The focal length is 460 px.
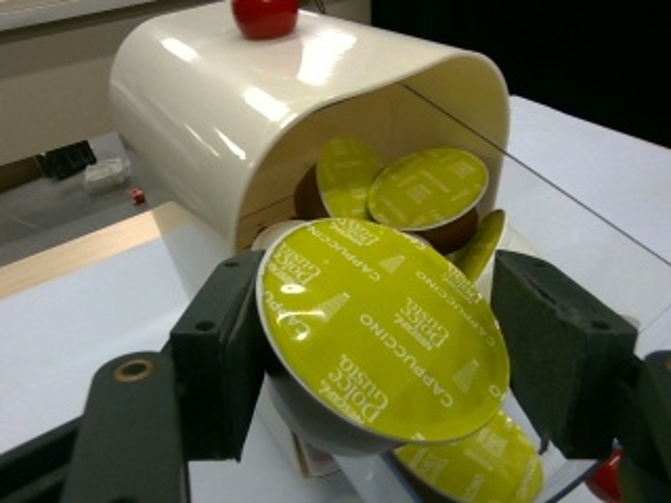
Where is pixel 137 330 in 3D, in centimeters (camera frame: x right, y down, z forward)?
(-15.4, 6.1, 35.7)

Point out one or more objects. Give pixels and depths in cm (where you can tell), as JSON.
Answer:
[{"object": "yellow-lidded cappuccino capsule", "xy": [382, 327], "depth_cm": 7.8}, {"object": "clear tray", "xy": [636, 283]}]

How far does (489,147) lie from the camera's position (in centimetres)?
19.4

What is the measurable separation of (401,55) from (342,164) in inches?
2.64

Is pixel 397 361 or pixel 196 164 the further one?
pixel 196 164

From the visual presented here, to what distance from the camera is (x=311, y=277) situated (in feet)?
0.277

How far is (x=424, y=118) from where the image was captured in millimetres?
217

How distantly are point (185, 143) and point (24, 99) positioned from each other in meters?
1.540

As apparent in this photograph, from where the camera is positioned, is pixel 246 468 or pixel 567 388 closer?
pixel 567 388

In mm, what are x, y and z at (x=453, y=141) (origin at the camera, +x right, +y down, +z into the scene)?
(55, -51, 209)

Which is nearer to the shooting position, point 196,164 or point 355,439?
point 355,439

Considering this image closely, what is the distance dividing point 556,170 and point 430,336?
0.460 meters

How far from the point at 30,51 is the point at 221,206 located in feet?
5.036

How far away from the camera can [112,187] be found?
188.3 centimetres

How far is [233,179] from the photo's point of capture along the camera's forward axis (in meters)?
0.130

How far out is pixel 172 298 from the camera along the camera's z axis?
0.380 metres

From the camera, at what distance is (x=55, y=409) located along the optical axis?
30.8 centimetres

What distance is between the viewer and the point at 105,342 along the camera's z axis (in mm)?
350
